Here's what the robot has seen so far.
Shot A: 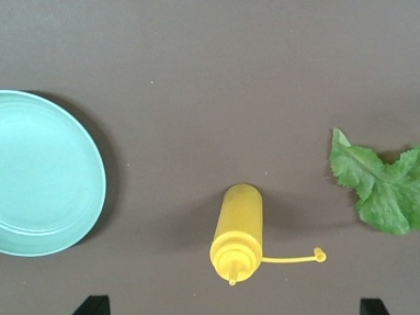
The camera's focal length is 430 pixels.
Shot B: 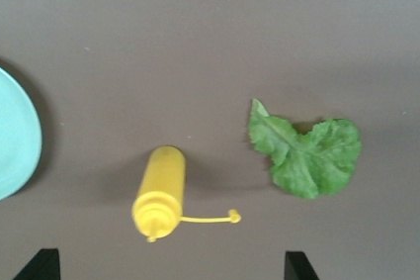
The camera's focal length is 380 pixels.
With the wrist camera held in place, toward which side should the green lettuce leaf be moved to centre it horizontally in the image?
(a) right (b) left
b
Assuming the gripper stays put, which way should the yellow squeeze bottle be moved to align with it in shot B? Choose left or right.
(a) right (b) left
a
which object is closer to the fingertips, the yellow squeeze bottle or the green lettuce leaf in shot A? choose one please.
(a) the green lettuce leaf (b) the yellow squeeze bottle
b
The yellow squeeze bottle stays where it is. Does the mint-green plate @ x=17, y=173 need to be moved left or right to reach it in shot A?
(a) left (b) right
b
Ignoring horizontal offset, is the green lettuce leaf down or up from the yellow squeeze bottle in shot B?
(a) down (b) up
b
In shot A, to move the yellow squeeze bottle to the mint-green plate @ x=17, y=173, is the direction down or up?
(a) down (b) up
b
